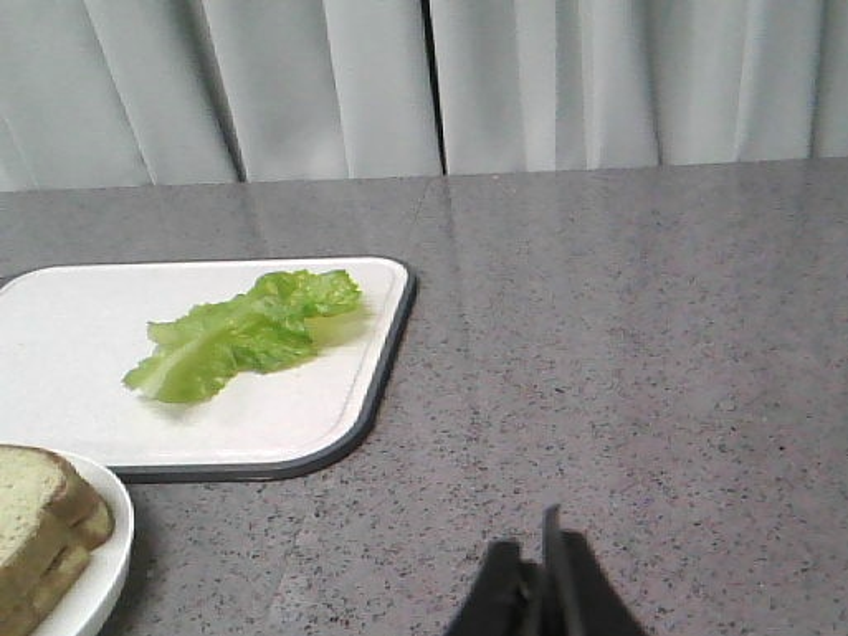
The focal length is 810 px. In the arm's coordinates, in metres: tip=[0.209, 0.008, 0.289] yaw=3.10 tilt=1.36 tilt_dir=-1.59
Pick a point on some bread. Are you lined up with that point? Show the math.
Bread: at (37, 529)
Where the gripper would land if it went straight down: below the image
Error right in the image ≈ -0.220 m
Error up in the image ≈ 0.172 m
Image right, in the arm's axes = (cos(yaw), sin(yaw)) = (cos(3.10), sin(3.10)) = (-0.999, 0.042)
Image up, in the arm's axes = (-sin(yaw), cos(yaw)) = (-0.042, -0.999)
Move = error right * image right + error up * image up = -0.220 * (-0.999, 0.042) + 0.172 * (-0.042, -0.999) = (0.213, -0.181) m
New position = tip + move = (0.209, 0.008) + (0.213, -0.181) = (0.422, -0.173) m
Distance to move = sqrt(0.213^2 + (-0.181)^2) = 0.280 m
Lined up (within 0.02 m)? 0.280 >= 0.02, so no
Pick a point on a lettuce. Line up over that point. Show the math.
Lettuce: at (238, 331)
Where the gripper would land if it went straight down: below the image
Error right in the image ≈ -0.196 m
Error up in the image ≈ 0.358 m
Image right, in the arm's axes = (cos(yaw), sin(yaw)) = (cos(3.10), sin(3.10)) = (-0.999, 0.042)
Image up, in the arm's axes = (-sin(yaw), cos(yaw)) = (-0.042, -0.999)
Move = error right * image right + error up * image up = -0.196 * (-0.999, 0.042) + 0.358 * (-0.042, -0.999) = (0.181, -0.366) m
New position = tip + move = (0.209, 0.008) + (0.181, -0.366) = (0.390, -0.358) m
Distance to move = sqrt(0.181^2 + (-0.366)^2) = 0.408 m
Lined up before the move (within 0.02 m)? 0.408 >= 0.02, so no
